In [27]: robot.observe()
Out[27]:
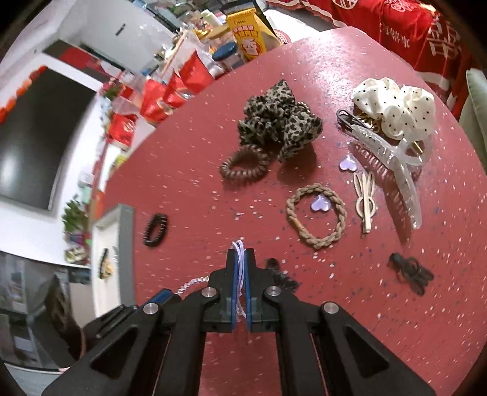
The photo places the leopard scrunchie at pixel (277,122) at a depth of 168 mm.
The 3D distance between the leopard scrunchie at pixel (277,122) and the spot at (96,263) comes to 530 mm.
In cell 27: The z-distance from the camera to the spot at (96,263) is 384 mm.
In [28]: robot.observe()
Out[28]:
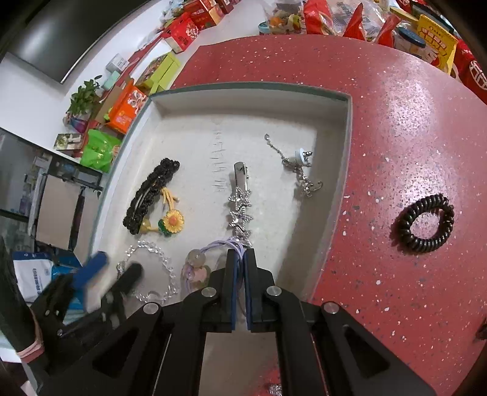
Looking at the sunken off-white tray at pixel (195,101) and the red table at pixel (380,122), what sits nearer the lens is the red table.
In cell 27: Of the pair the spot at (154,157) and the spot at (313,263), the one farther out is the spot at (154,157).
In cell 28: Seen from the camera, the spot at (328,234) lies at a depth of 109 mm.
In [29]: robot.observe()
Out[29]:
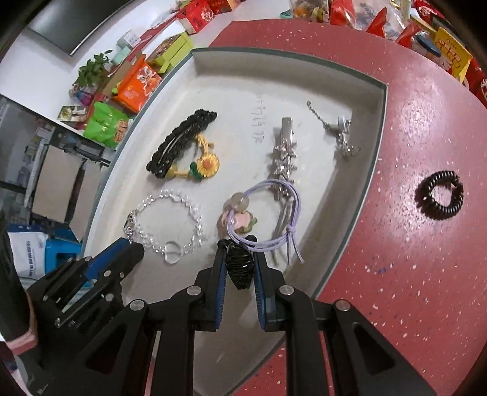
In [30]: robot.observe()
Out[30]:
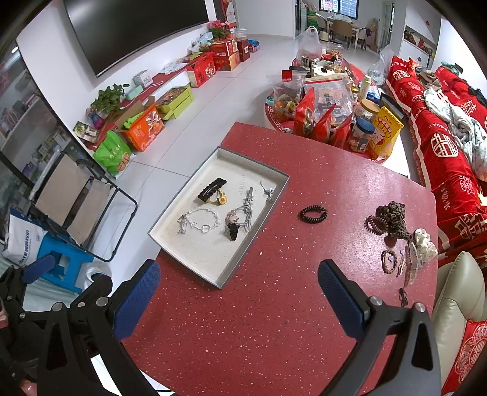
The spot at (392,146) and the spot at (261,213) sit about 743 mm from each other.
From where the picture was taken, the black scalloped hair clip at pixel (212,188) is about 444 mm away.
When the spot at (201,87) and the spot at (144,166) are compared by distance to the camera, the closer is the spot at (144,166).
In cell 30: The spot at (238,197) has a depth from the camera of 441 mm.
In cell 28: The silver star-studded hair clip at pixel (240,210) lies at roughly 136 mm from the camera.
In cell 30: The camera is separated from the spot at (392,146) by 605 mm.
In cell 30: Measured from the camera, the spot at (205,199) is 428 mm away.
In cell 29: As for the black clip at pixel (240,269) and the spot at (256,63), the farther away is the spot at (256,63).
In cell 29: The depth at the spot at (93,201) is 699 mm.
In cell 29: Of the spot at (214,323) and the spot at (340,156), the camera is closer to the spot at (214,323).
